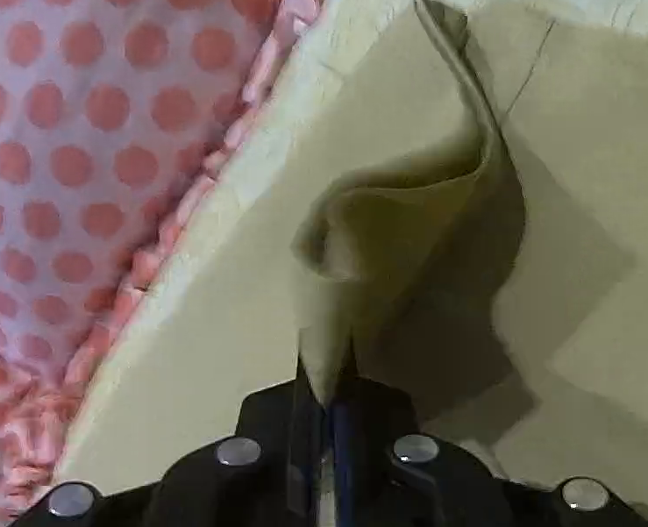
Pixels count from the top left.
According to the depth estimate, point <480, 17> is 164 millimeters from the camera.
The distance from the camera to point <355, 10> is 246 millimeters.
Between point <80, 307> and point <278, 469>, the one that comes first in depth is point <278, 469>.
